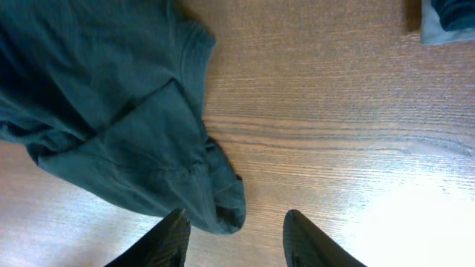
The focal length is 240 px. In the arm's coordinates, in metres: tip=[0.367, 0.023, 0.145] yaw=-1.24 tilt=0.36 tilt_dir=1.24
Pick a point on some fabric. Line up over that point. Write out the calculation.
Fabric: pixel (105, 58)
Where the gripper would land: (281, 137)
Error right in the picture ≈ -0.203 m
Error up in the picture ≈ 0.079 m
Picture right, in the arm's axes = (cos(yaw), sin(yaw)) = (cos(-1.24), sin(-1.24)) = (0.325, -0.946)
Picture up, in the arm's axes = (-sin(yaw), cos(yaw)) = (0.946, 0.325)
Move = error right × picture right + error up × picture up = -0.203 × (0.325, -0.946) + 0.079 × (0.946, 0.325) = (0.009, 0.218) m
New position = tip + move = (0.367, 0.023) + (0.009, 0.218) = (0.376, 0.241) m
Distance to move = √(0.009² + 0.218²) = 0.218 m
Lined up to begin with (within 0.02 m)? 0.218 ≥ 0.02, so no
